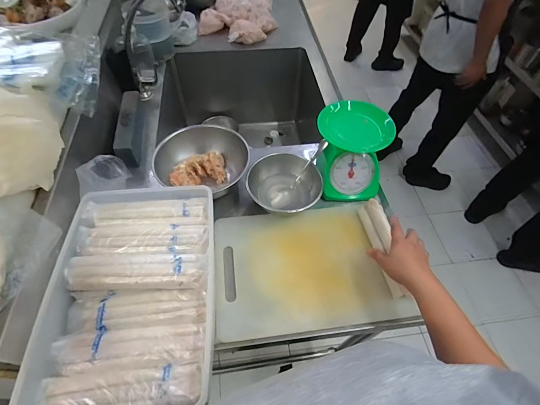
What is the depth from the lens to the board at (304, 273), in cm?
62.6
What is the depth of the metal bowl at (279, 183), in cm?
68.5
